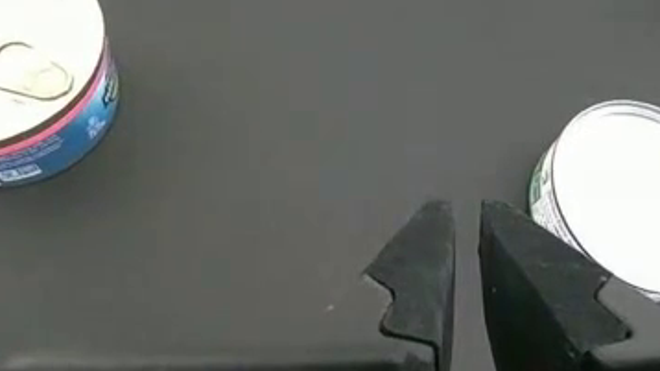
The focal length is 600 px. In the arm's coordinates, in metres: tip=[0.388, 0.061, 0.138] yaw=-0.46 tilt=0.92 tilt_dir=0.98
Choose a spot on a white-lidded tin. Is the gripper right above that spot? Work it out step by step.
White-lidded tin: pixel (635, 194)
Going straight down, the gripper lands at: (378, 359)
Offset right in the picture: about 0.102 m
Offset up in the picture: about 0.063 m
Picture right, in the arm's axes = (cos(yaw), sin(yaw)) = (cos(-0.46), sin(-0.46)) = (0.896, -0.444)
Picture up, in the arm's axes = (-sin(yaw), cos(yaw)) = (0.444, 0.896)
Move = offset right * picture right + offset up * picture up = 0.102 * (0.896, -0.444) + 0.063 * (0.444, 0.896) = (0.119, 0.011) m
Target = tip + move = (0.388, 0.061) + (0.119, 0.011) = (0.507, 0.072) m
Length of the move = sqrt(0.119^2 + 0.011^2) = 0.120 m
Lined up (within 0.02 m)? 0.120 >= 0.02, so no
